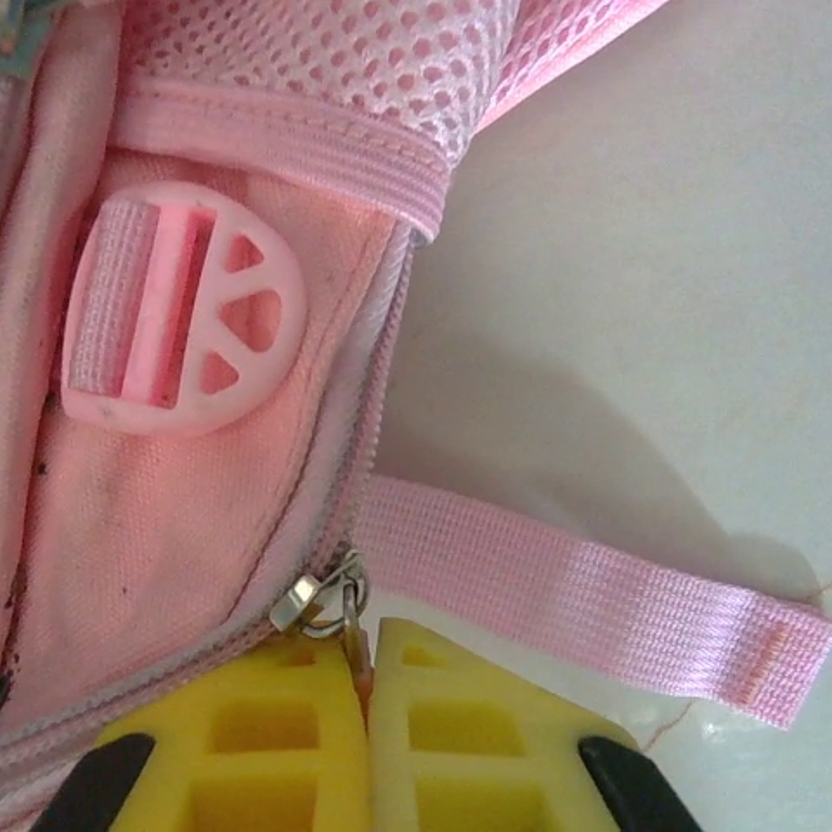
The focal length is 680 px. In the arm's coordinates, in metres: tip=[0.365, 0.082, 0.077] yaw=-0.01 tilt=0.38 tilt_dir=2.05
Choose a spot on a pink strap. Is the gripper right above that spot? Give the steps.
Pink strap: at (659, 628)
Spot straight below the gripper: (406, 556)
Error right in the image ≈ 0.050 m
Error up in the image ≈ -0.012 m
Image right, in the arm's axes = (cos(yaw), sin(yaw)) = (cos(-0.01), sin(-0.01)) = (1.000, -0.010)
Image up, in the arm's axes = (-sin(yaw), cos(yaw)) = (0.010, 1.000)
Move = error right × image right + error up × image up = 0.050 × (1.000, -0.010) + (-0.012) × (0.010, 1.000) = (0.050, -0.013) m
Target = tip + move = (0.365, 0.082) + (0.050, -0.013) = (0.415, 0.069) m
Distance to move = √(0.050² + (-0.013)²) = 0.052 m
Lined up (within 0.02 m)? 0.052 ≥ 0.02, so no
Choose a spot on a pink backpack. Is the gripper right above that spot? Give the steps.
Pink backpack: at (115, 233)
Spot straight below the gripper: (406, 556)
Error right in the image ≈ -0.031 m
Error up in the image ≈ 0.057 m
Image right, in the arm's axes = (cos(yaw), sin(yaw)) = (cos(-0.01), sin(-0.01)) = (1.000, -0.010)
Image up, in the arm's axes = (-sin(yaw), cos(yaw)) = (0.010, 1.000)
Move = error right × image right + error up × image up = -0.031 × (1.000, -0.010) + 0.057 × (0.010, 1.000) = (-0.030, 0.057) m
Target = tip + move = (0.365, 0.082) + (-0.030, 0.057) = (0.335, 0.139) m
Distance to move = √((-0.030)² + 0.057²) = 0.064 m
Lined up (within 0.02 m)? 0.064 ≥ 0.02, so no
